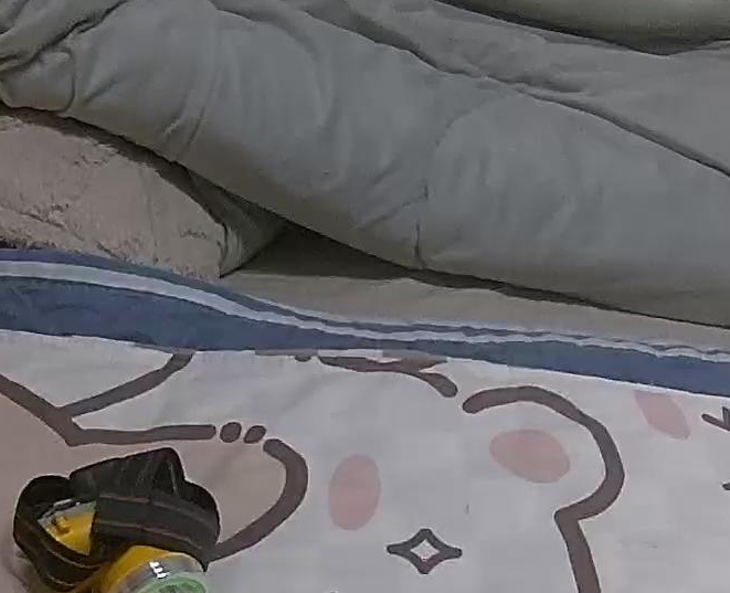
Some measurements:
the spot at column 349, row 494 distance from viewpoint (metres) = 0.431
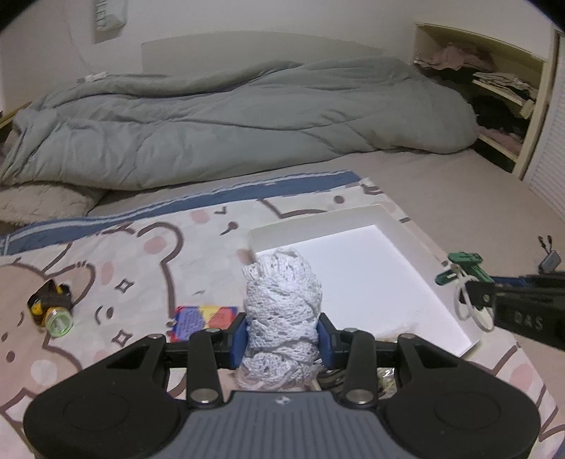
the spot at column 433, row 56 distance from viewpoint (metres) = 0.951
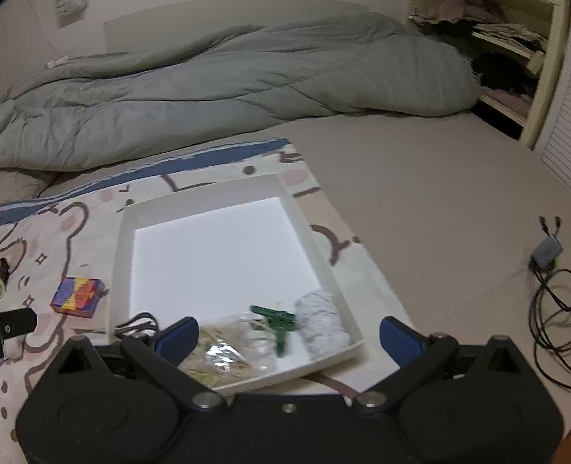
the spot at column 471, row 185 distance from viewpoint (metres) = 0.557
